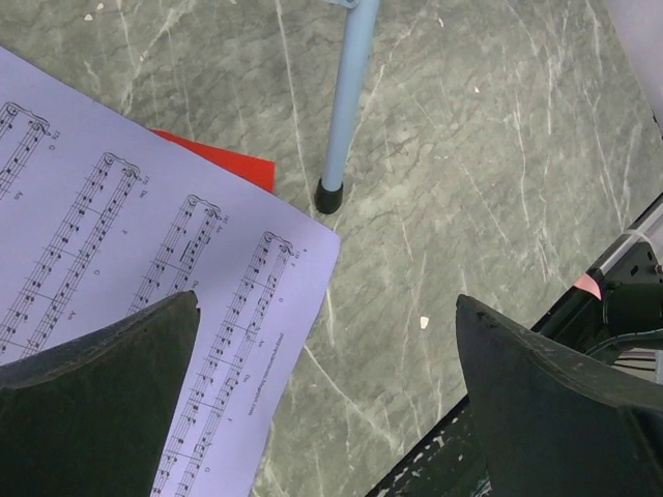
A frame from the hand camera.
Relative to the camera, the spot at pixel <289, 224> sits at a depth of 12.0 in.
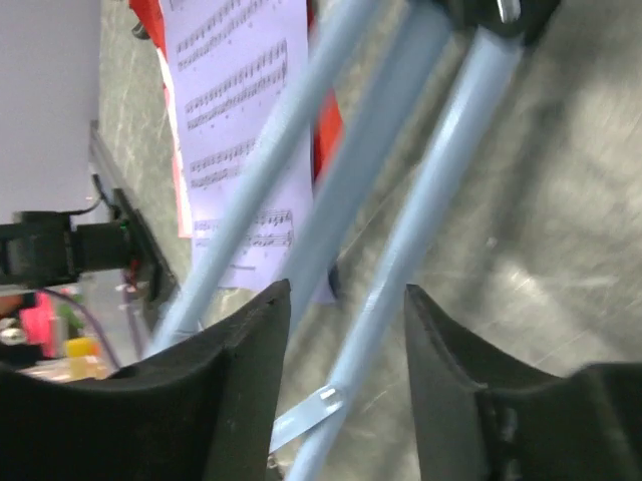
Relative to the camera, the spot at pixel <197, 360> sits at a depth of 3.2 in.
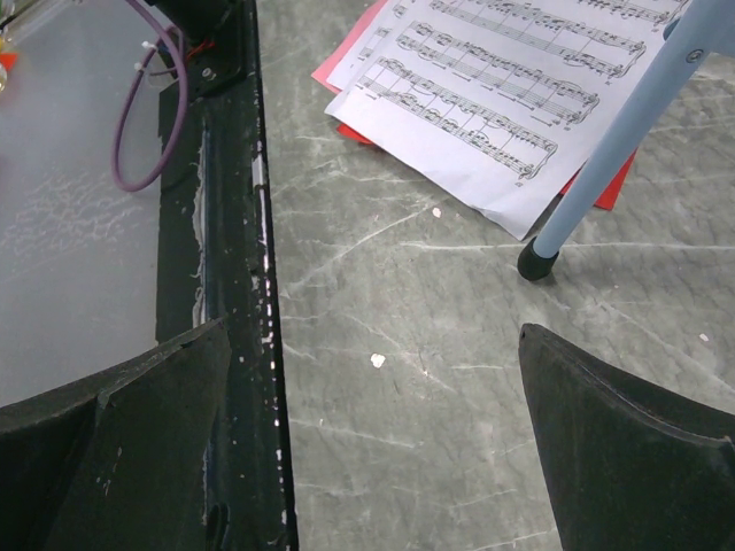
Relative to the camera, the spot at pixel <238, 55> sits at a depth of 19.5 in.
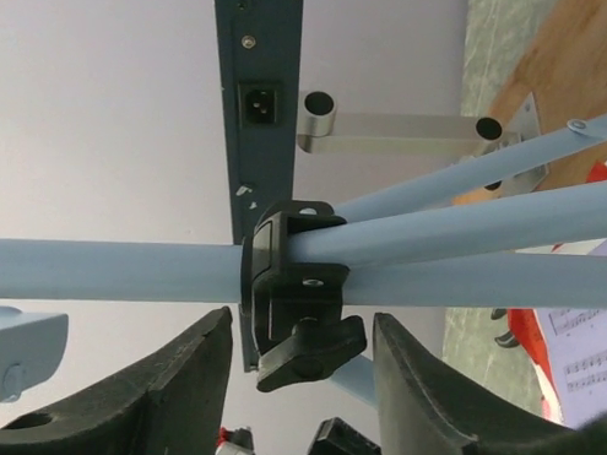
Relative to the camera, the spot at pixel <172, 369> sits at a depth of 3.7 in.
